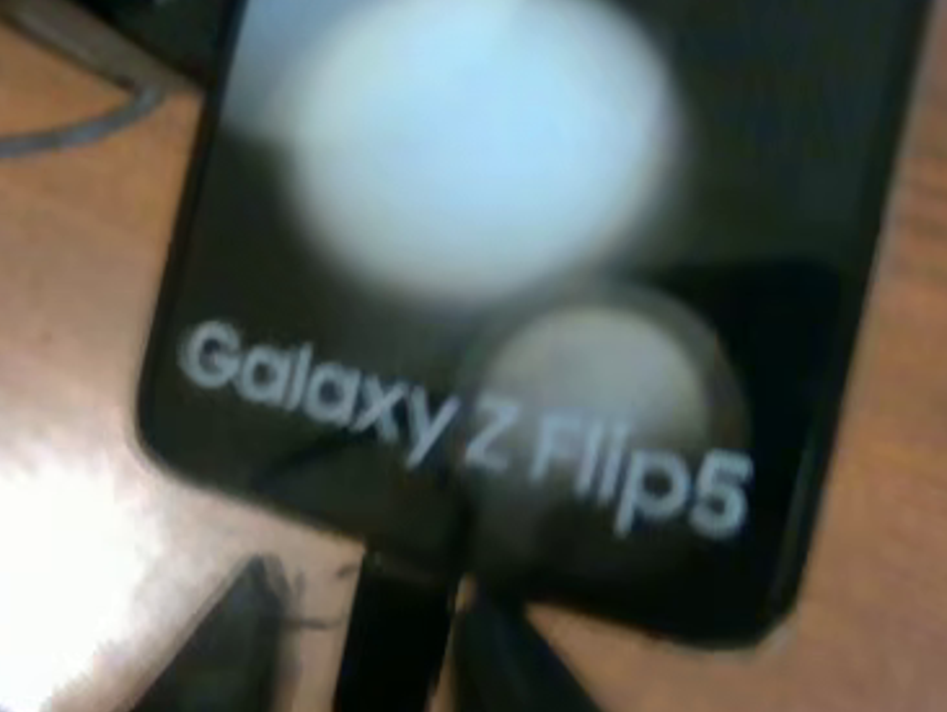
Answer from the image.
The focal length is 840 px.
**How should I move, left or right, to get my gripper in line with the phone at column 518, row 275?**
Right.

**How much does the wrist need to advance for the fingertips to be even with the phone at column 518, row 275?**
0.6 centimeters.

